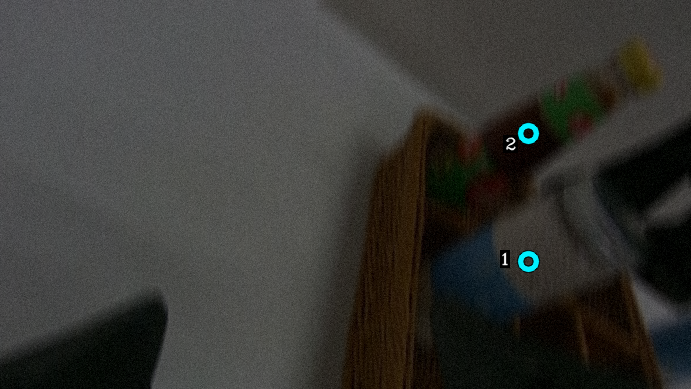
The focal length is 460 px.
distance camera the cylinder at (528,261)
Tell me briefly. That's 251 millimetres.
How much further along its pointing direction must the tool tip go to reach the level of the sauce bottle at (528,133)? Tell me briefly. Something like 188 millimetres.
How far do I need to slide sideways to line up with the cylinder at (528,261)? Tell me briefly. Just about 126 millimetres right.
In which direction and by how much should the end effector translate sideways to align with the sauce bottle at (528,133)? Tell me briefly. Looks like 160 millimetres right.
